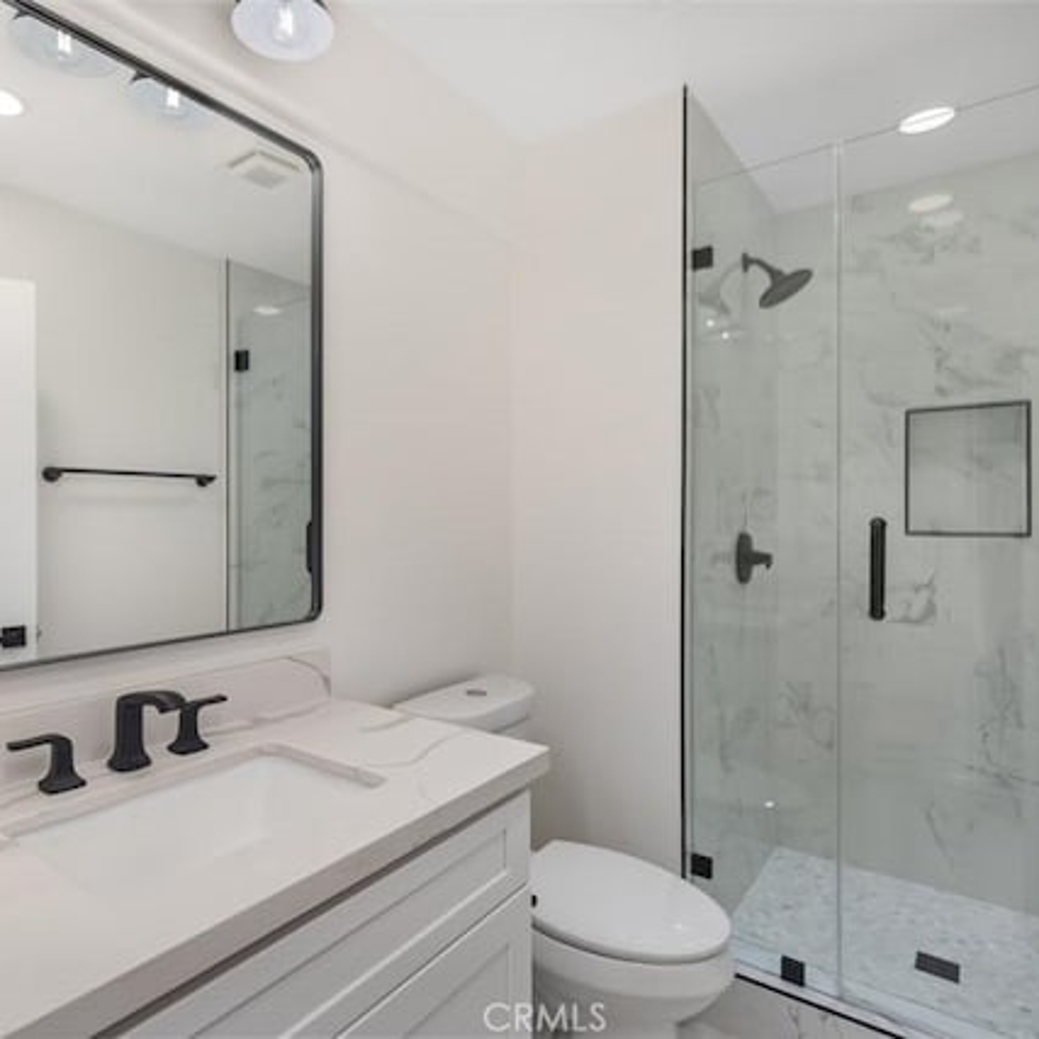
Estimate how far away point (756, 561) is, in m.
2.137
